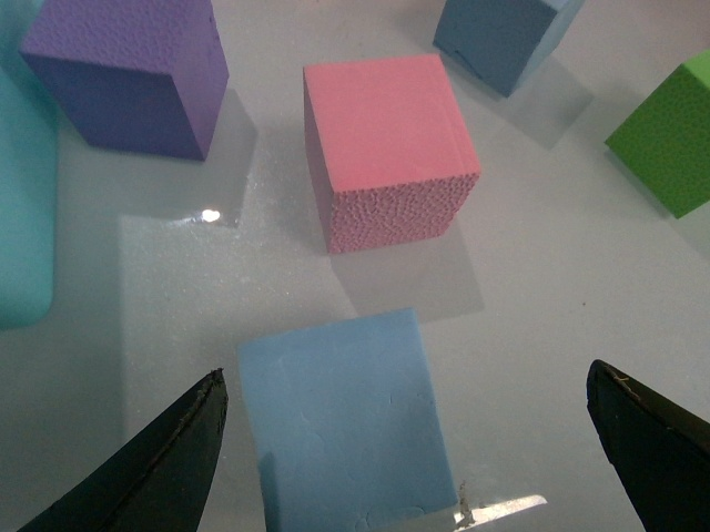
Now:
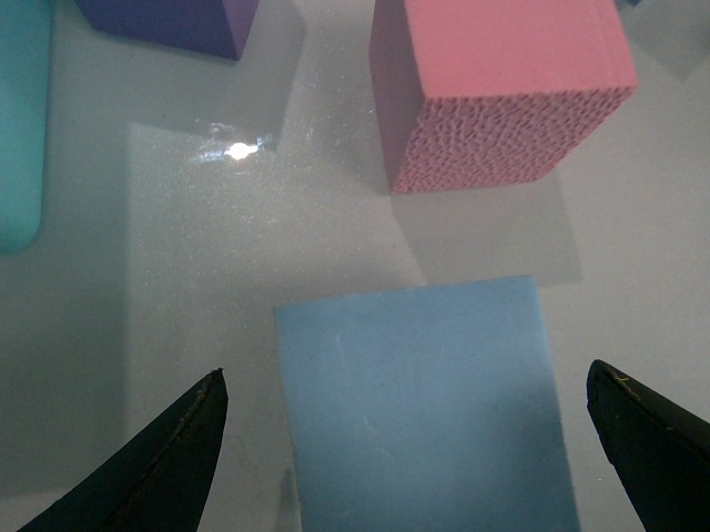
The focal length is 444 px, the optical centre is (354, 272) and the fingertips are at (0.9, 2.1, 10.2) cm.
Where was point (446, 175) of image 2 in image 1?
[367, 238]
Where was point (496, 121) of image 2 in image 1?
[390, 201]
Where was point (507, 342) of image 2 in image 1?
[397, 354]
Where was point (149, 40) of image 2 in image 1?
[133, 150]
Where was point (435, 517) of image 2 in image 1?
[352, 475]
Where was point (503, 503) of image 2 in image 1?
[397, 463]
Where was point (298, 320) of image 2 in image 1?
[253, 351]
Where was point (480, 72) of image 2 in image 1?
[371, 171]
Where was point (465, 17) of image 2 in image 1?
[359, 133]
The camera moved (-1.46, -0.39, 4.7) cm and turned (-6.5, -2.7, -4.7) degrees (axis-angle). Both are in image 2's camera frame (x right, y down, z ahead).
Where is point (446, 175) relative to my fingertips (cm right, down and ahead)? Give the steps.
In image 1: (367, 238)
Lens distortion: small
Without the rotation = (367, 238) rotated by (6.5, 2.7, 4.7) degrees = (393, 189)
Disparity in x = 393 - 446 = -53 px
Pixels from centre = 393 - 354 = 39 px
Depth = (focal length * move right - pixels from centre * move ahead) / disparity = (444 * (-1.46) - 39 * 4.7) / (-53) = (-648.24 - 183.3) / (-53) = -831.54 / (-53) = 15.7 cm
Right of the camera = (x - centre x) * depth / focal length = (446 - 354) * 15.7 / 444 = 3.3 cm
Down from the camera = (y - centre y) * depth / focal length = (175 - 272) * 15.7 / 444 = -3.4 cm
From the fingertips = (right, down, depth) - fingertips = (3.3, -3.4, 15.7) - (0.9, 2.1, 10.2) = (2.4, -5.5, 5.5) cm
Would closing now pinch that exact spot? no
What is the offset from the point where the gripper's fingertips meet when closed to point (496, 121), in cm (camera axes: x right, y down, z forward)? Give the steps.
In image 1: (390, 201)
Lens distortion: small
Without the rotation = (390, 201) rotated by (6.5, 2.7, 4.7) degrees = (420, 152)
Disparity in x = 420 - 496 = -76 px
Pixels from centre = 420 - 354 = 66 px
Depth = (focal length * move right - pixels from centre * move ahead) / disparity = (444 * (-1.46) - 66 * 4.7) / (-76) = (-648.24 - 310.2) / (-76) = -958.44 / (-76) = 12.6 cm
Right of the camera = (x - centre x) * depth / focal length = (496 - 354) * 12.6 / 444 = 4.0 cm
Down from the camera = (y - centre y) * depth / focal length = (121 - 272) * 12.6 / 444 = -4.3 cm
From the fingertips = (right, down, depth) - fingertips = (4.0, -4.3, 12.6) - (0.9, 2.1, 10.2) = (3.1, -6.4, 2.4) cm
Would closing now pinch that exact spot? no
